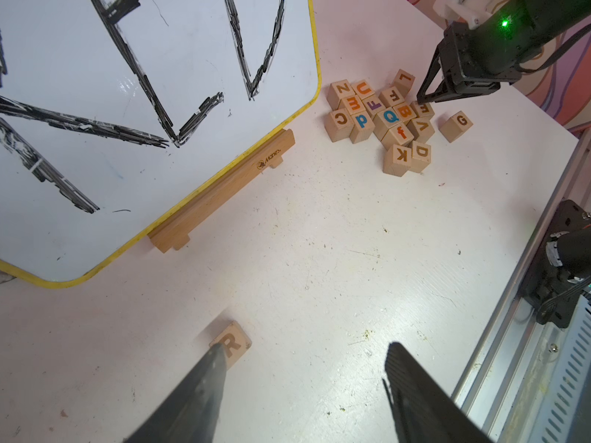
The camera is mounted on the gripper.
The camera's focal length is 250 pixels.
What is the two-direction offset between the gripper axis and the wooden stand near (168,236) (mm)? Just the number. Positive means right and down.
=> (-135, 38)
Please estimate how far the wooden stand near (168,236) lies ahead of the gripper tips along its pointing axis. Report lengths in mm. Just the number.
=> 148
